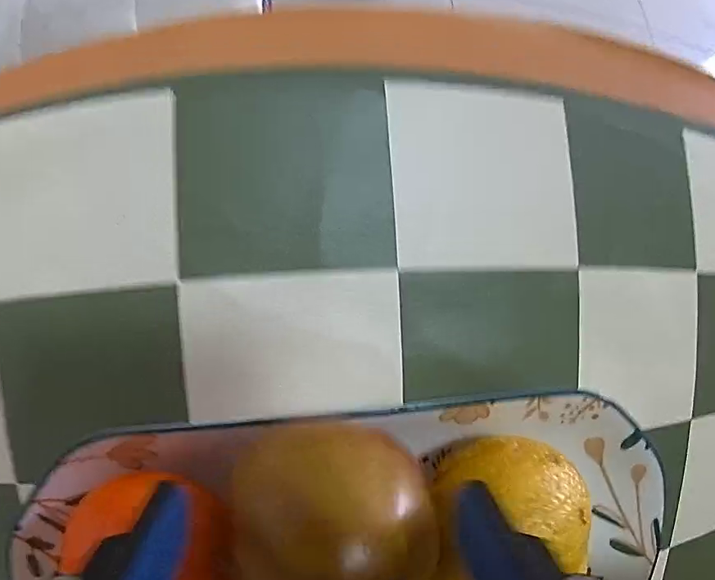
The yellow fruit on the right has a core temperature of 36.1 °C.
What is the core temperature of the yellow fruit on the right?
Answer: Its core temperature is 36.1 °C.
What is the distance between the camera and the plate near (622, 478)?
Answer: 18.2 centimeters
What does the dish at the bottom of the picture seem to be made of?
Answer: It looks like glazed ceramic.
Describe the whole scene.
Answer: A dish with a floral pattern and a dark rim sits on a green and white checkered surface, holding three round, fruit-like items in a row: an orange one, a brownish one and a yellow one. Two blurry dark and blue gripper tips reach in from the bottom, on either side of the middle item. Beyond the checkered surface there is an orange-brown edge and a pale floor.
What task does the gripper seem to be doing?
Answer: Picking up or placing fruit
